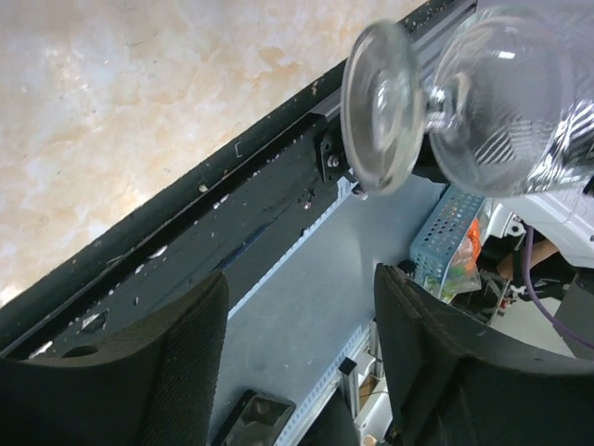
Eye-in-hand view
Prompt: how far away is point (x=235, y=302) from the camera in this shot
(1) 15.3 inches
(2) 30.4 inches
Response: 1

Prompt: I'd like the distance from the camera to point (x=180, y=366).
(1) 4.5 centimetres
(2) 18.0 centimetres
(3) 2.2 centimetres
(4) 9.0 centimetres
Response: 4

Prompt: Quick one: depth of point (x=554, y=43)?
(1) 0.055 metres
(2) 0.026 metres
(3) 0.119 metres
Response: 3

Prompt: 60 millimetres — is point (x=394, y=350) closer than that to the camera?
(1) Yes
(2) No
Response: 2

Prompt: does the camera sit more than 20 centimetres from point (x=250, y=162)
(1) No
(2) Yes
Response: 2

